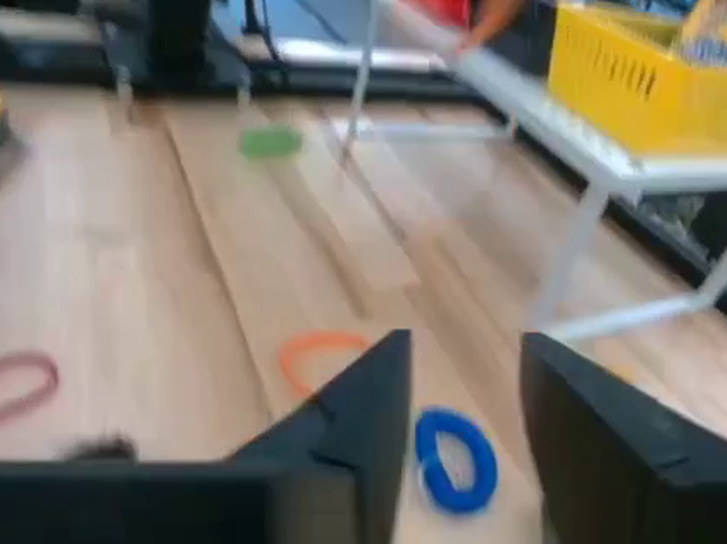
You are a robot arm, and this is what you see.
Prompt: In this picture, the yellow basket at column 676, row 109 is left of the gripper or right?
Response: Horizontally, the yellow basket at column 676, row 109 is offset from the gripper to the right.

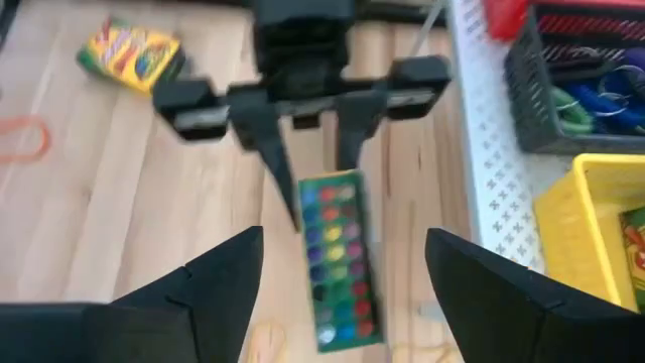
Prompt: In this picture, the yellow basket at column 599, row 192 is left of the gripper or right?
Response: Horizontally, the yellow basket at column 599, row 192 is offset from the gripper to the right.

